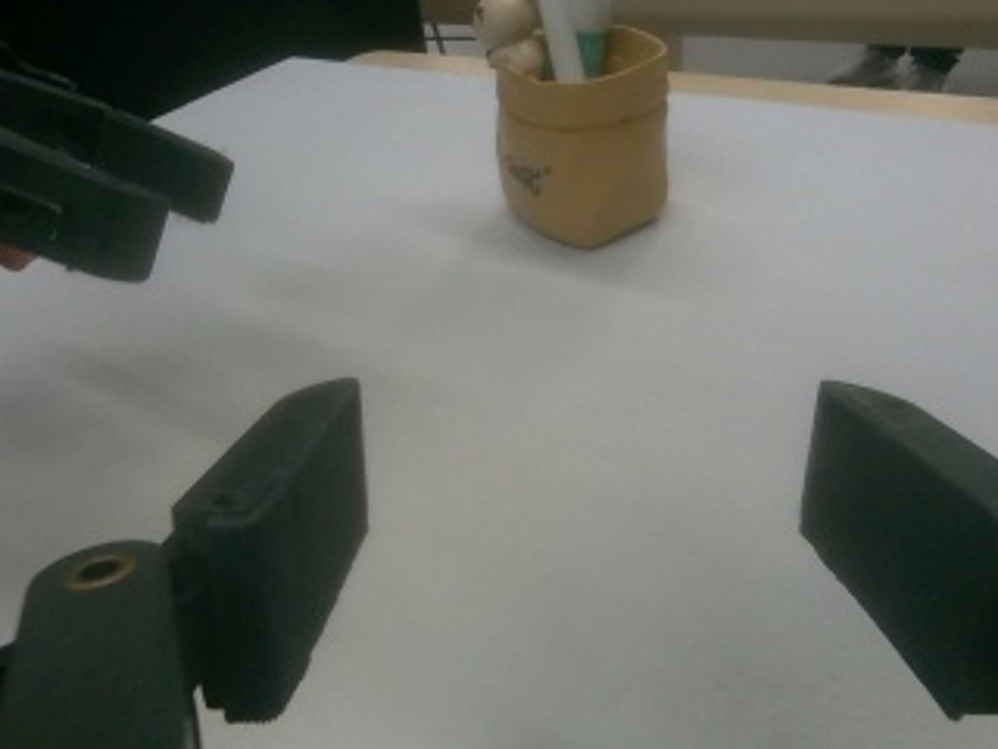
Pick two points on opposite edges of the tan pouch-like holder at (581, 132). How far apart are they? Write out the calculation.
Actual size ≈ 7.6 cm
Edges: (497, 138), (665, 138)
Size in pixels = 665 - 497 = 168 px
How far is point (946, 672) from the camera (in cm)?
7.3
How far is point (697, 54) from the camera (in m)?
2.352
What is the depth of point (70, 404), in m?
0.275
